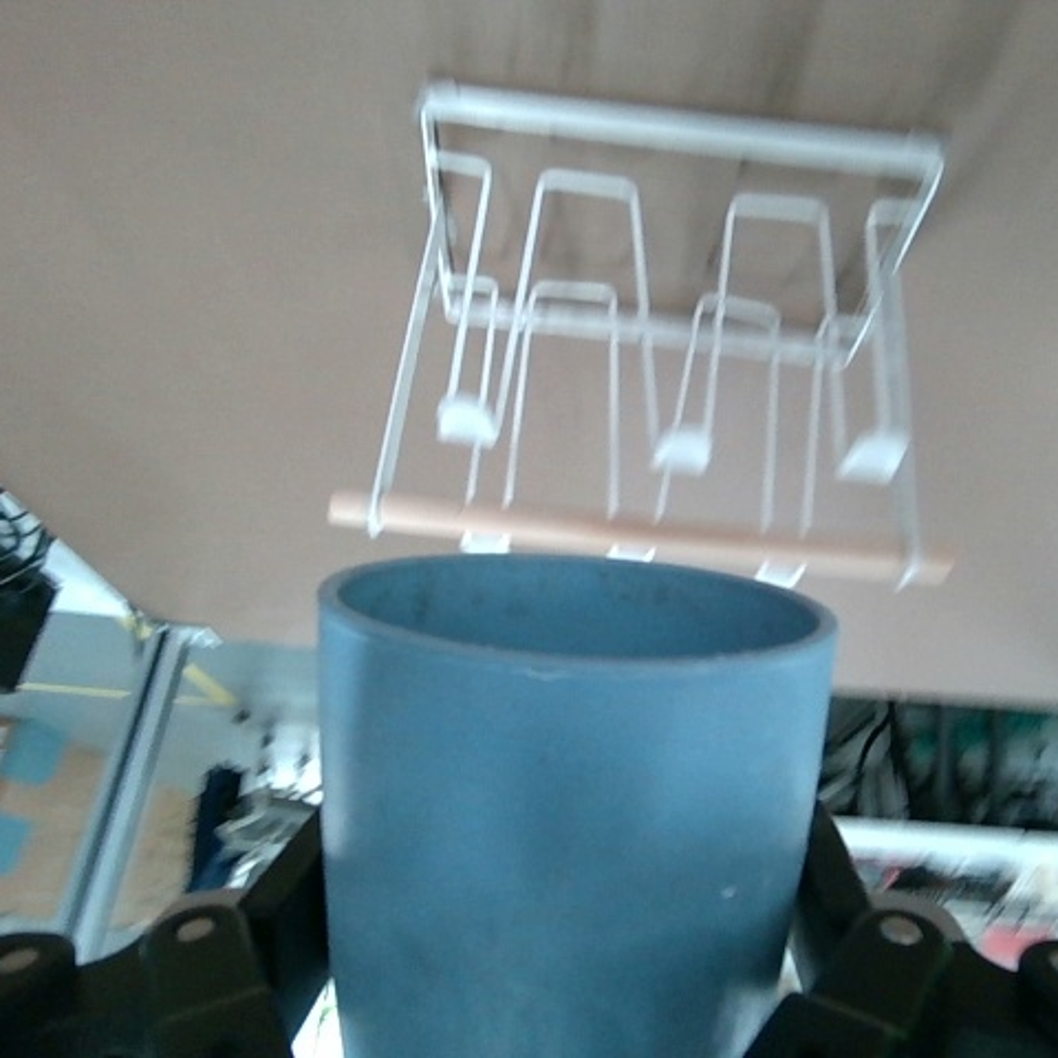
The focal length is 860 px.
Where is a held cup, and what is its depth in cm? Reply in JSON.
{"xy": [571, 794], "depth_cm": 9.4}
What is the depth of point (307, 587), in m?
0.85
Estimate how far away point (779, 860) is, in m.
0.11
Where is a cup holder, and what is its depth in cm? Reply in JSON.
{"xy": [664, 331], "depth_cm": 48.6}
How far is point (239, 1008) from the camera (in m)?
0.09
